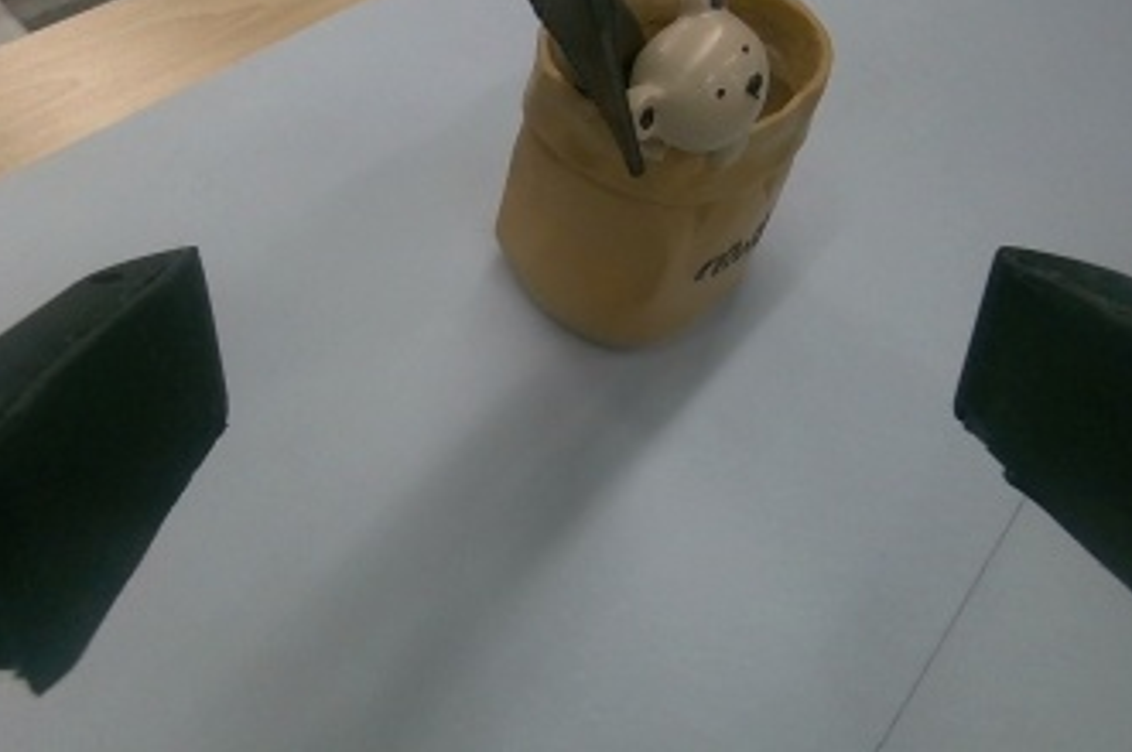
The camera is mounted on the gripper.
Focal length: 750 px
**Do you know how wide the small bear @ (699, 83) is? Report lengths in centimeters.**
2.6 centimeters

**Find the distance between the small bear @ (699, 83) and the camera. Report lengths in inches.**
Roughly 5.6 inches from the viewpoint.

